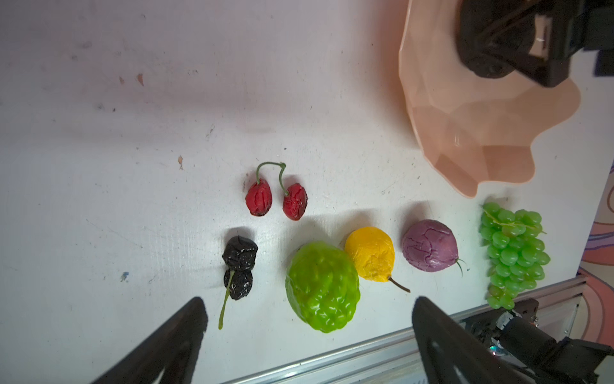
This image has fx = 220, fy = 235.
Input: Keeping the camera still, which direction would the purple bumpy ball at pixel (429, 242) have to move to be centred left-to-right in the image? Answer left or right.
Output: left
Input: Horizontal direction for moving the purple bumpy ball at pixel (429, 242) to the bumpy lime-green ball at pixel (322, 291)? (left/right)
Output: left
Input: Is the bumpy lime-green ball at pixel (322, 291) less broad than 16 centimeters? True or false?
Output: true
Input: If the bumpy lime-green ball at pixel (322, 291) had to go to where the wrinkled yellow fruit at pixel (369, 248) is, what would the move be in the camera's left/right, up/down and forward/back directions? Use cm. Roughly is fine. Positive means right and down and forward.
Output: (5, -3, 4)
